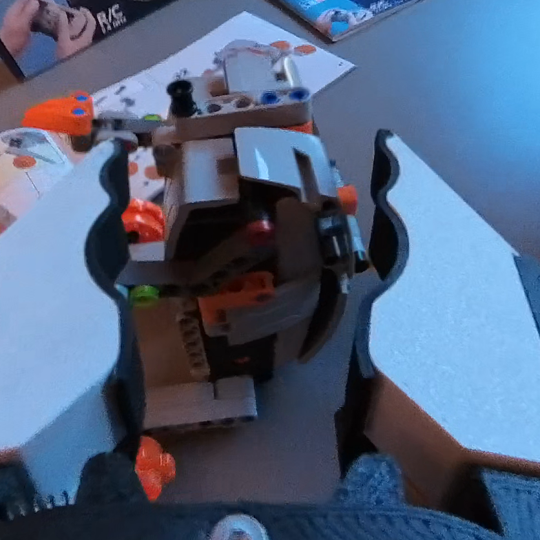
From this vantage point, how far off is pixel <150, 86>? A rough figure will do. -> It's 36 cm away.
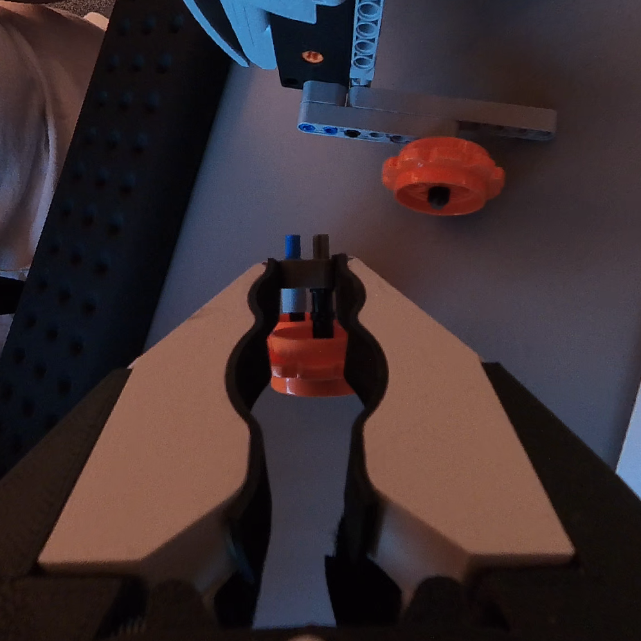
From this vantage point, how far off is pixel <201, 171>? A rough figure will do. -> It's 27 cm away.
